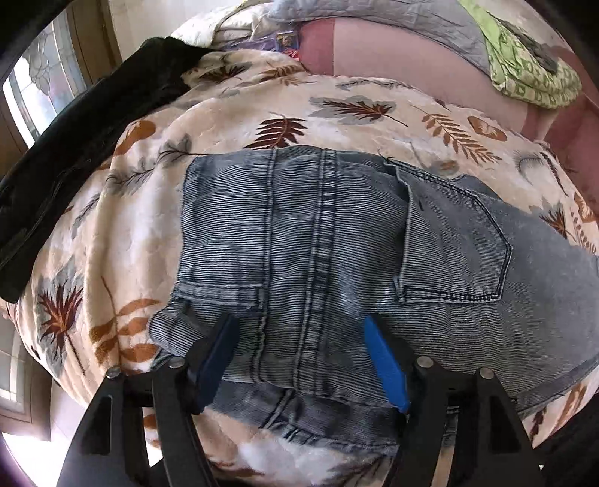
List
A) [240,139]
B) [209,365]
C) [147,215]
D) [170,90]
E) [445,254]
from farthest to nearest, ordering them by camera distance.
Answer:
[170,90], [240,139], [147,215], [445,254], [209,365]

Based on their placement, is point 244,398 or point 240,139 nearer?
point 244,398

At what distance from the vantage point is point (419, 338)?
0.331 ft

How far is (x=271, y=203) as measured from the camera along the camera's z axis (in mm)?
132

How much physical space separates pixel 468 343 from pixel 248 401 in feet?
0.41

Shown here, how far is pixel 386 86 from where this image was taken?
369 mm

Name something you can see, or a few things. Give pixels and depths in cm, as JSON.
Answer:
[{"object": "jeans", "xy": [322, 239], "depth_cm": 12.2}, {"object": "leaf-print blanket", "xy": [123, 232], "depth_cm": 17.0}]

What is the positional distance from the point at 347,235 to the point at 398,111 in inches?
12.68

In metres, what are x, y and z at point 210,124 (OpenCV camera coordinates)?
(-0.108, -0.162, 0.234)

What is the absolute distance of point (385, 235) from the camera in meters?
0.12

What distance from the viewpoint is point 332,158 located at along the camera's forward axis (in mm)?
143

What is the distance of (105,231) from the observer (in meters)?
0.16

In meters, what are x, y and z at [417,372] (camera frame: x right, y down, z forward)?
(0.042, 0.041, 0.066)

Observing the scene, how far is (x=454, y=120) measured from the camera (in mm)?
303

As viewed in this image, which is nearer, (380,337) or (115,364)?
(380,337)

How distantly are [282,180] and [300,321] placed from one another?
0.09 meters

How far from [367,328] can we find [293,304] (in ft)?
0.13

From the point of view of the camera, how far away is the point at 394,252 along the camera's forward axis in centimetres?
11.8
